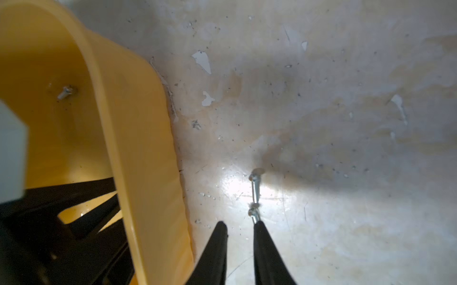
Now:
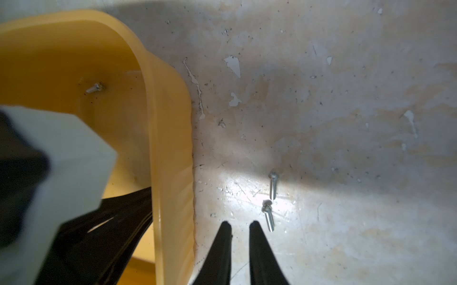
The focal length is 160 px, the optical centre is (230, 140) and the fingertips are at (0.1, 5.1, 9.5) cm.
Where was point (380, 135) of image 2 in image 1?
[366, 124]
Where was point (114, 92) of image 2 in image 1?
[86, 94]
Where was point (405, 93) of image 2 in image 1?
[391, 76]
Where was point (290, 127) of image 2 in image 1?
[268, 124]
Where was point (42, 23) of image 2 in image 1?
out of view
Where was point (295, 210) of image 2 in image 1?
[280, 211]
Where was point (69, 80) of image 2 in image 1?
[37, 89]
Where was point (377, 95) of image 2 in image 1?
[360, 80]
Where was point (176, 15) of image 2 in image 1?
[137, 11]
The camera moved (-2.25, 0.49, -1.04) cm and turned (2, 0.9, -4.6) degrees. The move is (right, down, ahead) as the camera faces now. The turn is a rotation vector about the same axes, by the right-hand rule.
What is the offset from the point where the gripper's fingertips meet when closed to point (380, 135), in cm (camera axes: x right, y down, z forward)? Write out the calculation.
Same point in image 1: (366, 124)
Lens distortion: small
With the camera's turn undone = (366, 124) rotated by (-2, -0.9, 4.6) degrees = (362, 140)
Parallax in x = 362 - 380 = -18 px
Pixels from centre = 362 - 230 = 132 px
Depth = (focal length × move right - pixels from centre × move ahead) / parallax = (160 × (-2.25) - 132 × (-1.04)) / (-18) = (-360 - (-137.28)) / (-18) = -222.72 / (-18) = 12.4 cm
Right of the camera = (x - centre x) × depth / focal length = (380 - 230) × 12.4 / 160 = 11.6 cm
Down from the camera = (y - centre y) × depth / focal length = (135 - 140) × 12.4 / 160 = -0.4 cm
Offset = (right, down, depth) - fingertips = (11.6, -0.4, 12.4) - (0.1, 5.1, 9.5) = (11.5, -5.5, 2.9) cm
Is that point where the fingertips would close? no
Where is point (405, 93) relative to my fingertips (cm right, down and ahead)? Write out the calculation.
Same point in image 1: (391, 76)
Lens distortion: small
With the camera's turn undone = (391, 76) rotated by (-2, -0.9, 4.6) degrees = (388, 96)
Parallax in x = 388 - 405 = -17 px
Pixels from centre = 388 - 230 = 158 px
Depth = (focal length × move right - pixels from centre × move ahead) / parallax = (160 × (-2.25) - 158 × (-1.04)) / (-17) = (-360 - (-164.32)) / (-17) = -195.68 / (-17) = 11.5 cm
Right of the camera ≈ 12.6 cm
Down from the camera ≈ -3.1 cm
Offset = (right, down, depth) - fingertips = (12.6, -3.1, 11.5) - (0.1, 5.1, 9.5) = (12.5, -8.2, 2.0) cm
Is that point where the fingertips would close? no
